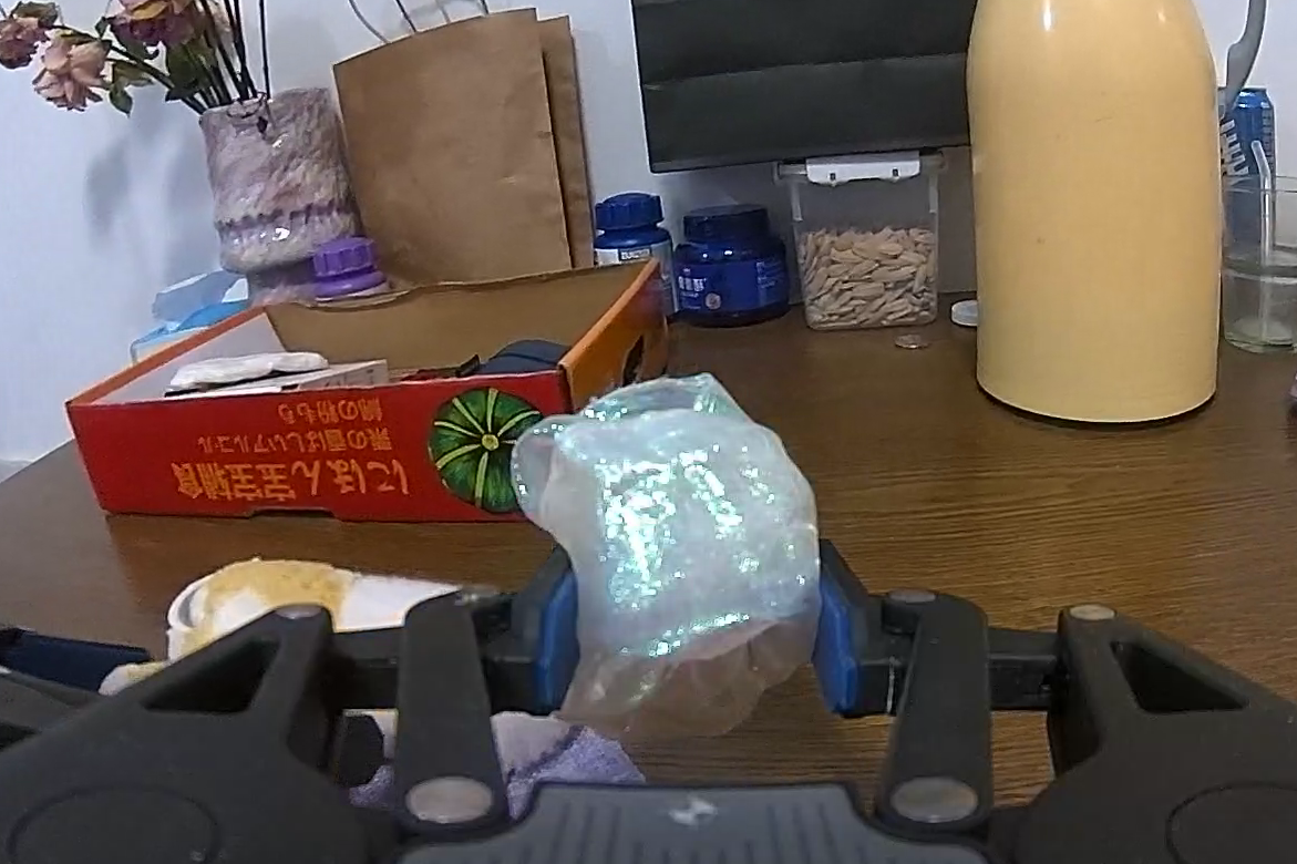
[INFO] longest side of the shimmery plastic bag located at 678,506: 6 centimetres.
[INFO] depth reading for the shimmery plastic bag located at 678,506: 12 centimetres.
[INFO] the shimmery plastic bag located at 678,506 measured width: 4 centimetres.
